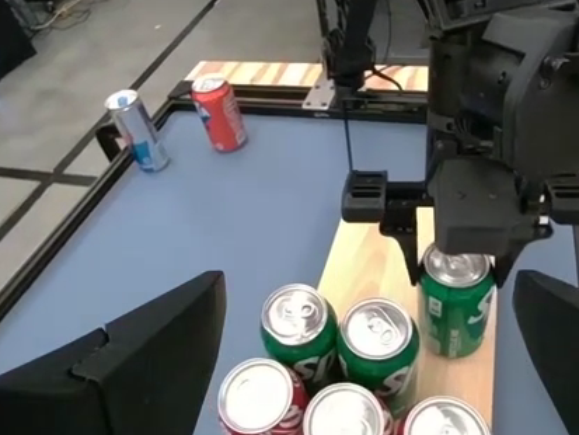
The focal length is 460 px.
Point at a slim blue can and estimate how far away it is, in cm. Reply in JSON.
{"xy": [125, 107], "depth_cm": 71.4}
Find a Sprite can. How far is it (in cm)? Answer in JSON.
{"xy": [300, 329], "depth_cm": 35.0}
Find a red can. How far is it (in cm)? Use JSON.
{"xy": [216, 104], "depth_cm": 74.7}
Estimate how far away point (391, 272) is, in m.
0.527
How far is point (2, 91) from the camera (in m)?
3.190
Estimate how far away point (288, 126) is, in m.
0.837
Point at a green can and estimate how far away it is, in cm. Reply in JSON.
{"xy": [377, 347], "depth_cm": 33.7}
